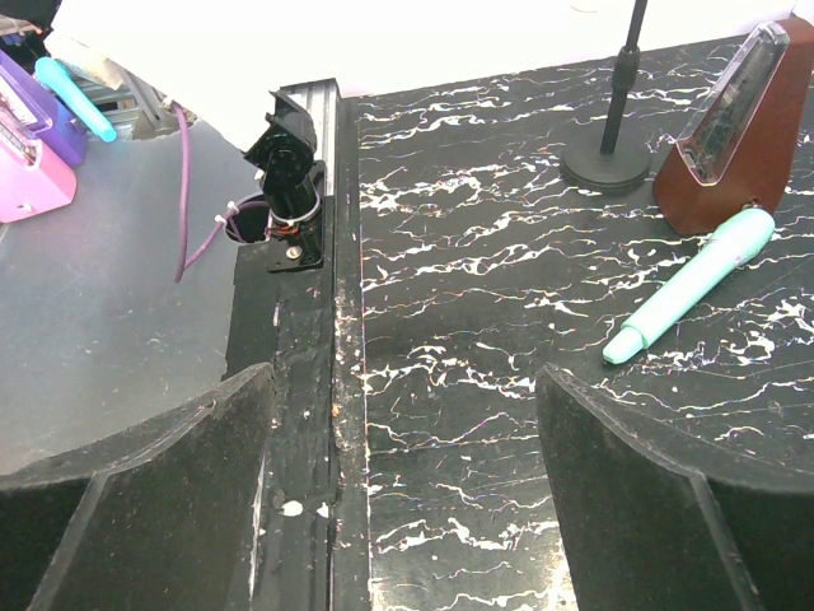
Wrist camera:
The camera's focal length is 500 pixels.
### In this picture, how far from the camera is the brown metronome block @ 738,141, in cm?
47.1cm

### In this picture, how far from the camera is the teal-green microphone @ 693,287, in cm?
48.0cm

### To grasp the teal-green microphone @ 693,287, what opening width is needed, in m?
0.035m

